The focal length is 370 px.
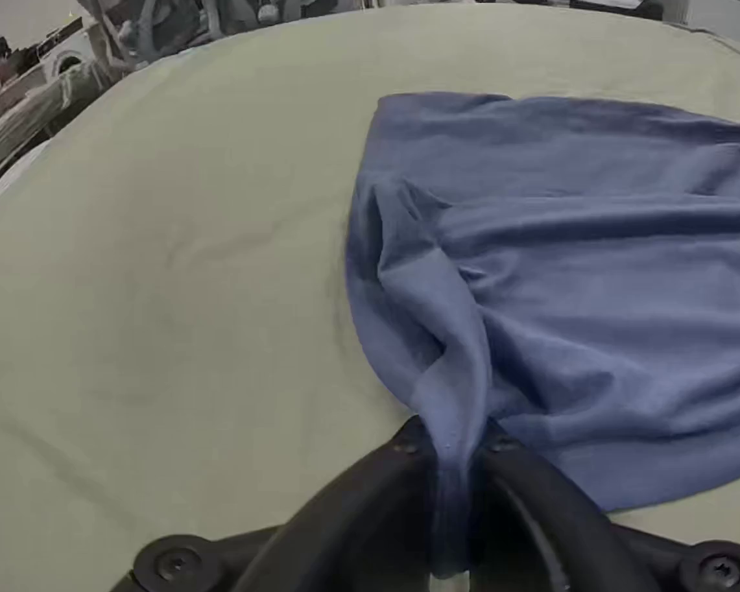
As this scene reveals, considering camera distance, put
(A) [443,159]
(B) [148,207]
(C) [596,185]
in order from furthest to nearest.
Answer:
(B) [148,207]
(A) [443,159]
(C) [596,185]

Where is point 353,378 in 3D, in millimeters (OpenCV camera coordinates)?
(-7, 33, 148)

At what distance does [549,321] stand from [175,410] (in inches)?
6.63

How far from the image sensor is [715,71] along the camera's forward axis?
0.310 metres

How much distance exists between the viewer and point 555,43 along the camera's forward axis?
1.267 ft

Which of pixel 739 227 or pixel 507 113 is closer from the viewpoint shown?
pixel 739 227

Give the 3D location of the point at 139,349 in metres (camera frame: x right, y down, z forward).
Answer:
(-0.126, 0.031, 0.179)

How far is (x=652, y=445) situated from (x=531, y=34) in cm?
56.6

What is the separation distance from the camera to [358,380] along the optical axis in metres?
0.147

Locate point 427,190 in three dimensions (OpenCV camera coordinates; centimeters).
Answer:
(3.0, -5.8, 19.5)

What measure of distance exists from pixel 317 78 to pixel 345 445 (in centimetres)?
39.9

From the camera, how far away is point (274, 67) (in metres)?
0.454

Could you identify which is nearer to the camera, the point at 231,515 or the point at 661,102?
the point at 231,515

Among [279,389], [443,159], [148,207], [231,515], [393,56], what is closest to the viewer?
[231,515]

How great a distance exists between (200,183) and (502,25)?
52.9cm

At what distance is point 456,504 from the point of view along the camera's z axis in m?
0.085

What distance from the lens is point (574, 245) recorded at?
0.510 feet

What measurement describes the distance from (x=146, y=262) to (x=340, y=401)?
17.2cm

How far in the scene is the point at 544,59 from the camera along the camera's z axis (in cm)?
34.2

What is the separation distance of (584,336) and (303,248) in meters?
0.147

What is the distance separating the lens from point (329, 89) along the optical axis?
1.150ft

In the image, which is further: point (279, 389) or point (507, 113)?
point (507, 113)

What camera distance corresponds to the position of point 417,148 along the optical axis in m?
0.238
